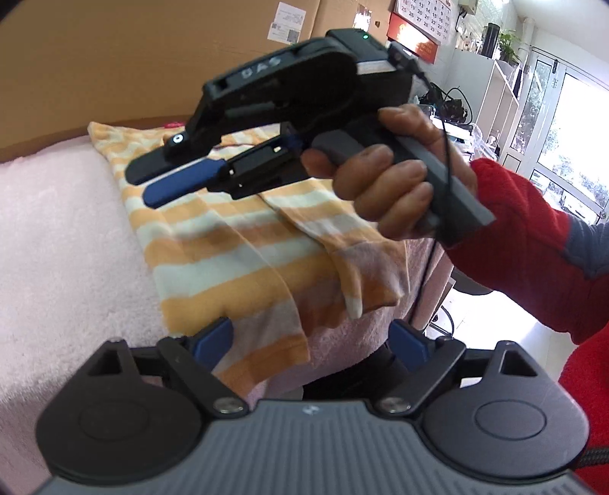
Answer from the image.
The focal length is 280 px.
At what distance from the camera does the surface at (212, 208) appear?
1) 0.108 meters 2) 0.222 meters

2) 0.222 meters

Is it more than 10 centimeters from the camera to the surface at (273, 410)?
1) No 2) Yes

1) No

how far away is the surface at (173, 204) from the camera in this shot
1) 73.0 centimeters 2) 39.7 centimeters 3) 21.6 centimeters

3) 21.6 centimeters

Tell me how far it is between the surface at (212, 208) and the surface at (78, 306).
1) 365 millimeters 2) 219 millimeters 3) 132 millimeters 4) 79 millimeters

3) 132 millimeters

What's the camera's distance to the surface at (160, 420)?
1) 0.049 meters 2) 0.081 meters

1) 0.049 meters

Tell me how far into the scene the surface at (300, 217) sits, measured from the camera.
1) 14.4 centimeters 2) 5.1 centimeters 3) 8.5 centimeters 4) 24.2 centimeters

4) 24.2 centimeters

